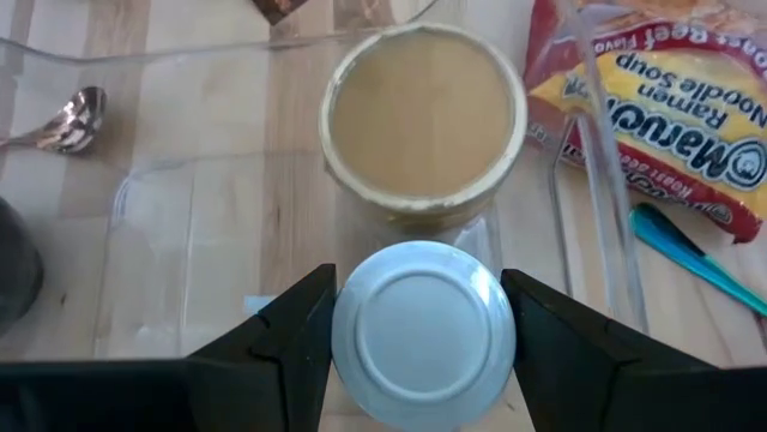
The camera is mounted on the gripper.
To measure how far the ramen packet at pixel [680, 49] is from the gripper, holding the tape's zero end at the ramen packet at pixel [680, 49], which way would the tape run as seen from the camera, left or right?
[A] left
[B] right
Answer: [A] left
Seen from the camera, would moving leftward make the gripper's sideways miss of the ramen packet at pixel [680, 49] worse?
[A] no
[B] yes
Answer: [B] yes
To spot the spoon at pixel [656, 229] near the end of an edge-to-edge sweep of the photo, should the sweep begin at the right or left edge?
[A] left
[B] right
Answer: [A] left
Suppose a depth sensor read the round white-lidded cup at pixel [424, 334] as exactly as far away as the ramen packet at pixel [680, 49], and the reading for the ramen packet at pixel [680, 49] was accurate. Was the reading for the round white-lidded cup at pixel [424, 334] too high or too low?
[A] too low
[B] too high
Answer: [B] too high
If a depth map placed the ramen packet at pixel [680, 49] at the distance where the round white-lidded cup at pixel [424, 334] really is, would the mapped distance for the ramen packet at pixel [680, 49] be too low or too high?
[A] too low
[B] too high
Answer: [A] too low
